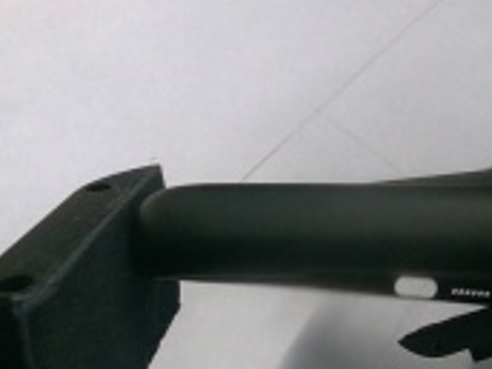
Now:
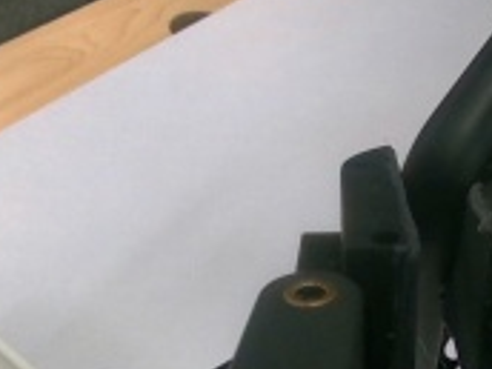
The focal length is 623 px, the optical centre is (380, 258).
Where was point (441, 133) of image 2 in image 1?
moved
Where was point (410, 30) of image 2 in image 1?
out of view
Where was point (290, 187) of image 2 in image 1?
out of view
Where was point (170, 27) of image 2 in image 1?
out of view
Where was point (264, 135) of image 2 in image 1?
out of view
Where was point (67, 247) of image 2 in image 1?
out of view
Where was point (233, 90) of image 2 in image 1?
out of view
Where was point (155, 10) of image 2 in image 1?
out of view
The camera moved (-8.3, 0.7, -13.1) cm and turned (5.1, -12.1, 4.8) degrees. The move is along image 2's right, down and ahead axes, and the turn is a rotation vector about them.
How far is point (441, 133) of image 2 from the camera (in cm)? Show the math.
Same point in image 1: it moved, so can't triangulate
Depth by eye ~ 10.8 cm
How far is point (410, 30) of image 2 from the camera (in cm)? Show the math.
Same point in image 1: out of view, so can't triangulate
Depth by eye ~ 54.5 cm
